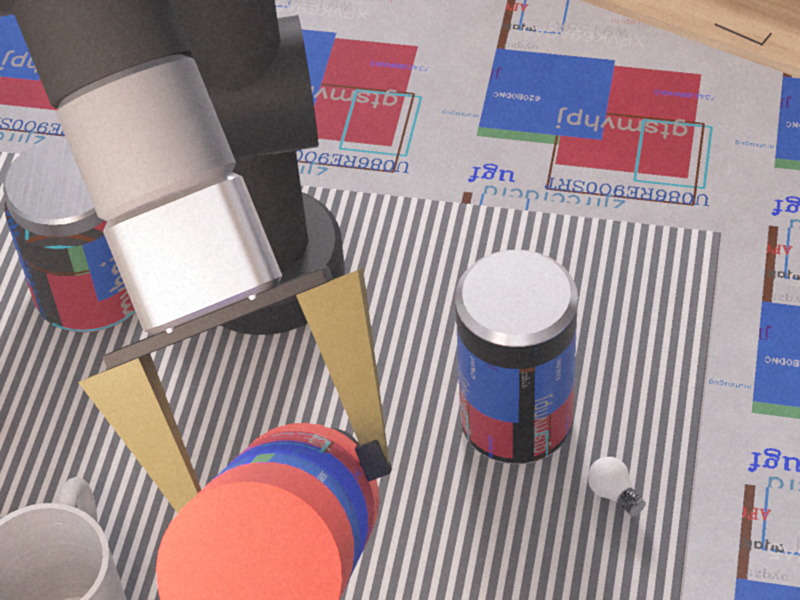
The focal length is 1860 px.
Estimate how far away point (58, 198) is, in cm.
107.7
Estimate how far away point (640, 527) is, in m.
1.044
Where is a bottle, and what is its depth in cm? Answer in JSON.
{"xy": [274, 522], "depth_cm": 59.4}
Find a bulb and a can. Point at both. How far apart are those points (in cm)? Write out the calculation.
Bulb: pixel (615, 484), depth ~ 104.0 cm
Can: pixel (516, 355), depth ~ 98.7 cm
Offset in the image plane ~ 9.4 cm
Depth offset = 104.0 - 98.7 = 5.3 cm
Distance = sqrt(offset in the image plane**2 + depth offset**2) = sqrt(9.4**2 + 5.3**2) = 10.8 cm
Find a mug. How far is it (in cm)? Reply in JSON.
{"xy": [57, 551], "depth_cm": 99.1}
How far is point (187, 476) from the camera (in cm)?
70.8
